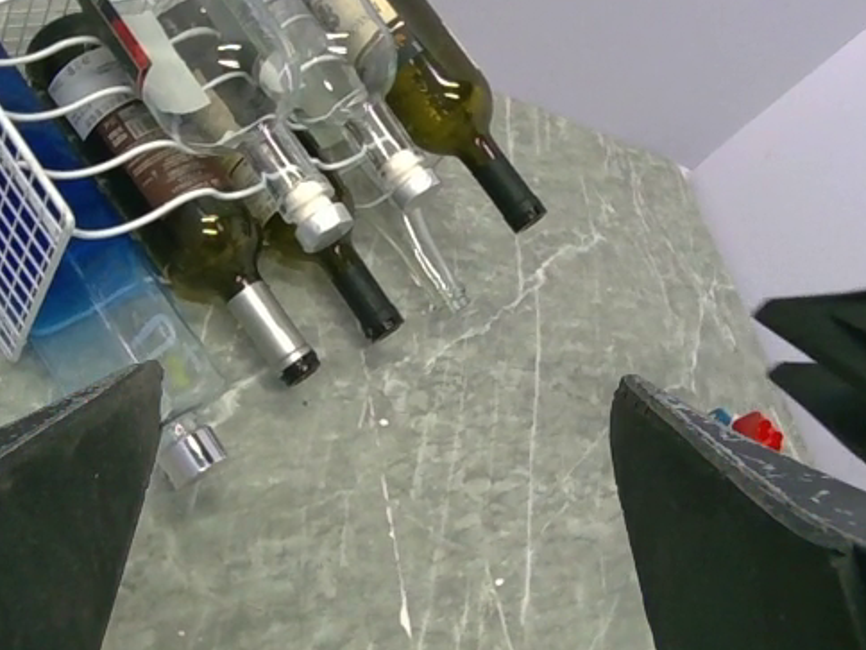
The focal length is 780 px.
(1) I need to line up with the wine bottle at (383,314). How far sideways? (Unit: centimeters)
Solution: For the wine bottle at (383,314): 2.1 centimeters left.
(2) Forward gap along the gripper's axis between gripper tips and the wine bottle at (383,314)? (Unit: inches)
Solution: It's 10.5 inches.
